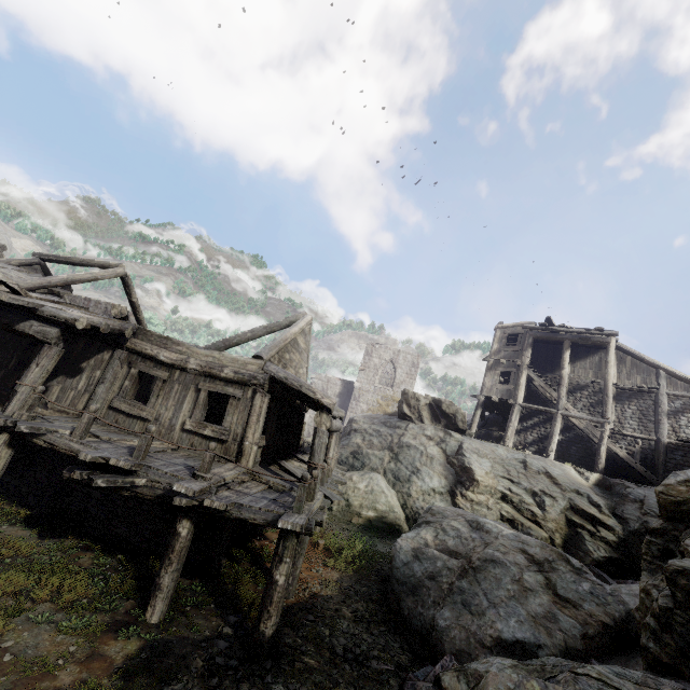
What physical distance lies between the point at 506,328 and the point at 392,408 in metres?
14.5

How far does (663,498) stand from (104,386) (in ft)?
44.0

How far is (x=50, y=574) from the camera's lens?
7.22 meters

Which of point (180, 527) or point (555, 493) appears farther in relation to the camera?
point (555, 493)

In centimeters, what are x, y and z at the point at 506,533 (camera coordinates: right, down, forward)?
(431, 504, 923)

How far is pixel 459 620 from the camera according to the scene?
7582 millimetres

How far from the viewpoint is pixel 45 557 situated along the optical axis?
7773mm

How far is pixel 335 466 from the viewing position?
19.2 meters

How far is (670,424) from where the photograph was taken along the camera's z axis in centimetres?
1988

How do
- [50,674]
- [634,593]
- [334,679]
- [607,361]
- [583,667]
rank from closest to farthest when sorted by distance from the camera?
[583,667] < [50,674] < [334,679] < [634,593] < [607,361]

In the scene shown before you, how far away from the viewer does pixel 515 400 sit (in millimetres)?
22469

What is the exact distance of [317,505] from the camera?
8266mm

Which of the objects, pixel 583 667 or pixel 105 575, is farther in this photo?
pixel 105 575

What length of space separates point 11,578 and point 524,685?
8.94 metres

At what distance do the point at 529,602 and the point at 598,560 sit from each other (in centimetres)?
999

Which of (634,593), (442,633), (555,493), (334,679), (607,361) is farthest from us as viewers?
(607,361)

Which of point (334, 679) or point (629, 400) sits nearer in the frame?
point (334, 679)

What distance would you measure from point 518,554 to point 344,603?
4.61m

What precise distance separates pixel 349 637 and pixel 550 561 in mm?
4863

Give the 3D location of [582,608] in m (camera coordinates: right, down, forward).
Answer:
(4.68, 5.19, 6.80)

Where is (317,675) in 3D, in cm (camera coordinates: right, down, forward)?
(-51, 611, 638)

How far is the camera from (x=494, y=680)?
10.2 feet

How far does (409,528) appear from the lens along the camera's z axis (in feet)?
53.2
